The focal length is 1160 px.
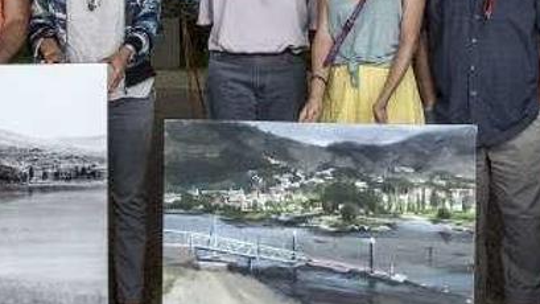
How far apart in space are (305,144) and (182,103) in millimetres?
8725

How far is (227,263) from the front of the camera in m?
4.00

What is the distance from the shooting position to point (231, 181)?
13.0 ft

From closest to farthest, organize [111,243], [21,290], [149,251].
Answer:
1. [21,290]
2. [111,243]
3. [149,251]

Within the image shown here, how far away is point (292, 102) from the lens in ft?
14.4

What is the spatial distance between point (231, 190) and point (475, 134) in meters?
0.84

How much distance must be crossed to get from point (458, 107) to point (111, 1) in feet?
4.37

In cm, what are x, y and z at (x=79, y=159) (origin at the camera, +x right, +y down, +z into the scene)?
(-63, 2, 387)

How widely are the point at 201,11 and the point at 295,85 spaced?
0.45 meters

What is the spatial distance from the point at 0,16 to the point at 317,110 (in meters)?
1.19

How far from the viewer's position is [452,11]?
14.0 feet

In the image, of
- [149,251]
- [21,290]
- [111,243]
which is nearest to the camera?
[21,290]

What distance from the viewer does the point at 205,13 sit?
4.37 m

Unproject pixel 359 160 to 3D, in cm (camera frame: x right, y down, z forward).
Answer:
(30, 3, 391)

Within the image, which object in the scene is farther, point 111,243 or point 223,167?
point 111,243

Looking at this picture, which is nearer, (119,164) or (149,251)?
(119,164)

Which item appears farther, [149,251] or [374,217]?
[149,251]

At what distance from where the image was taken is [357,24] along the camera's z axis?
4.20 metres

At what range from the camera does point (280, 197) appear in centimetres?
395

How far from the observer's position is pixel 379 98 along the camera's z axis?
4178 millimetres

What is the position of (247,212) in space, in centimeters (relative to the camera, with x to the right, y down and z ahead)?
(-8, 20, 399)

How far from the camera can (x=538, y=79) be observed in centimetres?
431

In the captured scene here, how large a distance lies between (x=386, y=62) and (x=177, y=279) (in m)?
1.08
